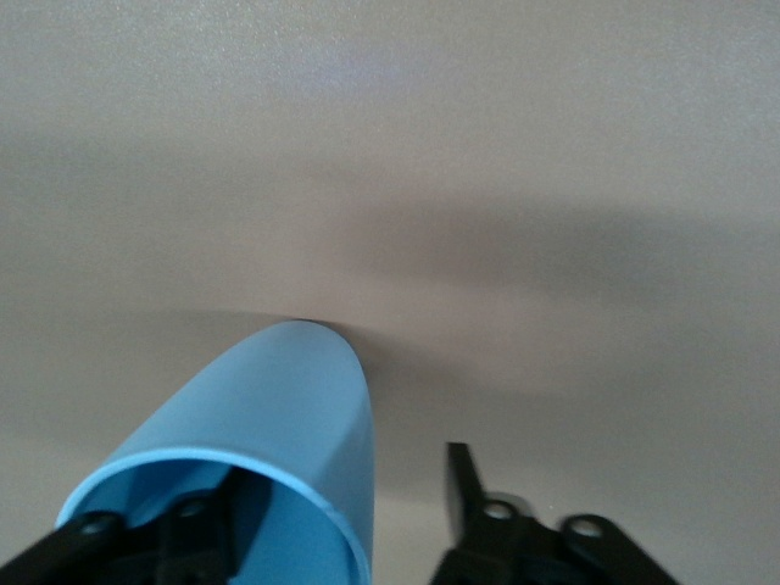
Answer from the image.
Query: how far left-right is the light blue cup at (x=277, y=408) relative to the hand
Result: 2.0 cm left
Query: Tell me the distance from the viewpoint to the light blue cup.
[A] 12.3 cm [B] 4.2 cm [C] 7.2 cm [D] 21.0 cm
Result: A
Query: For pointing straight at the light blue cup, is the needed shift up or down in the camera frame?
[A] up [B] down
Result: A
